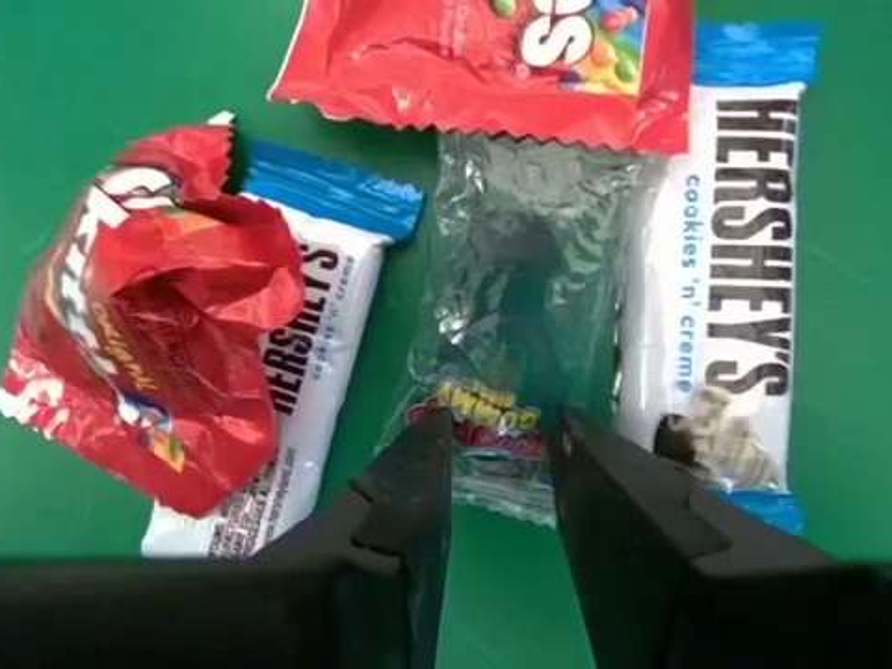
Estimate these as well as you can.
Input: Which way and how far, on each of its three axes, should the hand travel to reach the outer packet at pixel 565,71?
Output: Estimate: 8 millimetres to the right, 61 millimetres up and 9 millimetres forward.
